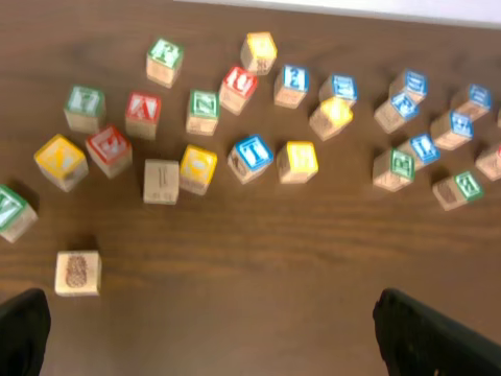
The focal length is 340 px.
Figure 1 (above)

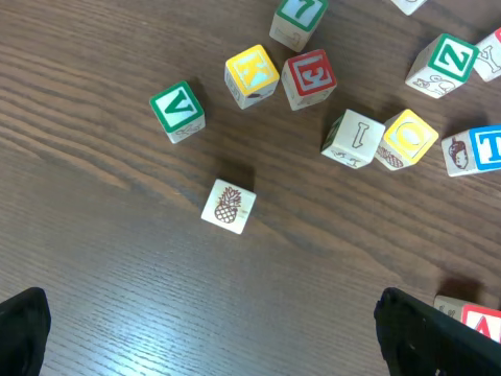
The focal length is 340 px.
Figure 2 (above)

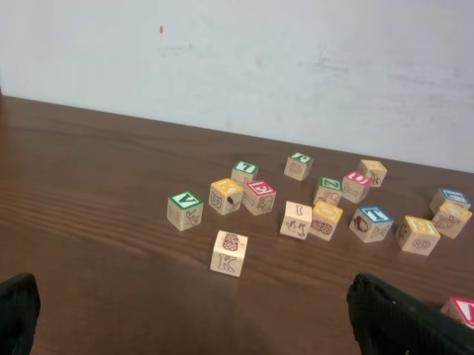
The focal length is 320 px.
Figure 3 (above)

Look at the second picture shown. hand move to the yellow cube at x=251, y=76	Right: 3 centimetres, up: 4 centimetres, forward: 18 centimetres.
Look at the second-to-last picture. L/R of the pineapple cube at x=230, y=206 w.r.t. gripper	Right.
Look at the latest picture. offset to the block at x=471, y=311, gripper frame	Right: 24 centimetres, down: 15 centimetres, forward: 12 centimetres.
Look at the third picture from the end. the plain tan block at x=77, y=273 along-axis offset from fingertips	13 centimetres.
